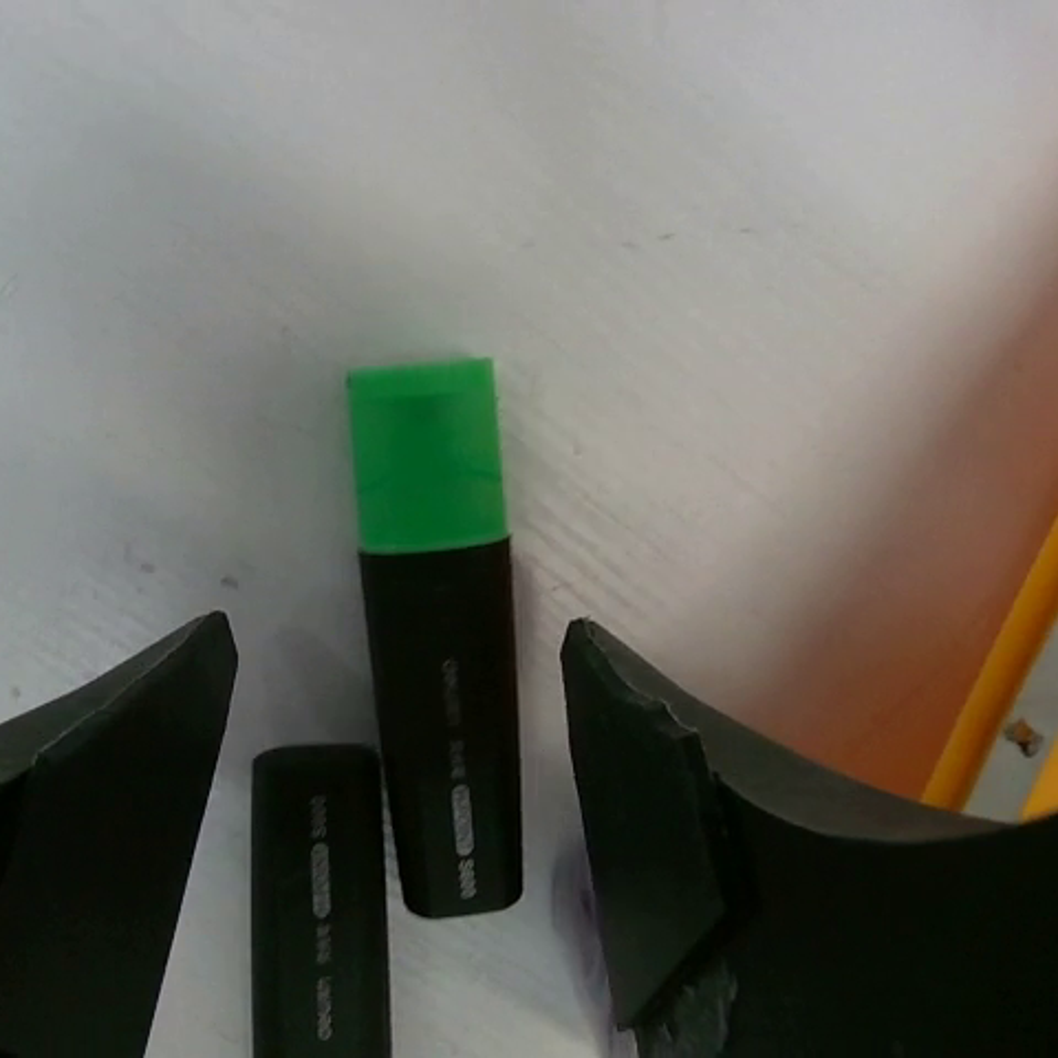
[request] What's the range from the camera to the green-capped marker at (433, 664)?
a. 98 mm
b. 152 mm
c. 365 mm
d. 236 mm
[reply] b.
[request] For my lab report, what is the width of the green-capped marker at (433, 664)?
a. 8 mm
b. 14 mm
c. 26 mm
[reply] c.
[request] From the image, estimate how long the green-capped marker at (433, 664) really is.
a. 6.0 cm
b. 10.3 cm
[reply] b.
